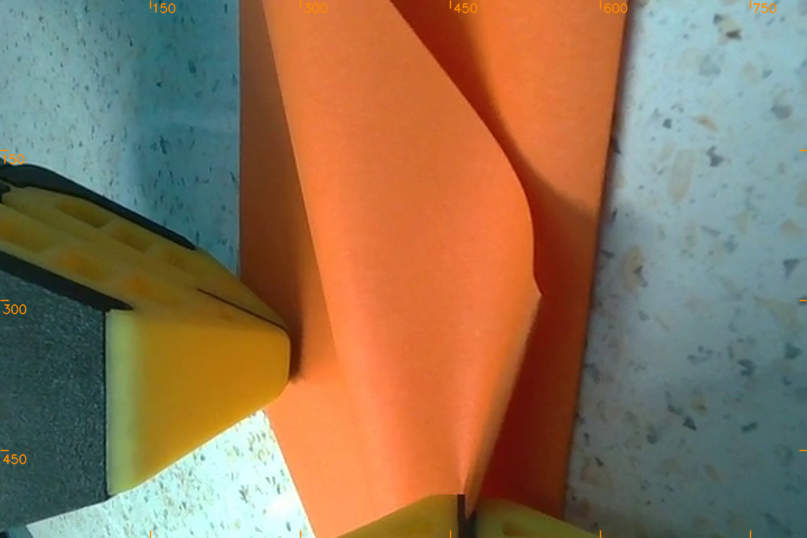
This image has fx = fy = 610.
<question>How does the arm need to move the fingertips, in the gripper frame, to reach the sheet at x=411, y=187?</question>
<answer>Left 0.9 centimeters / up 4.7 centimeters / forward 2.3 centimeters</answer>
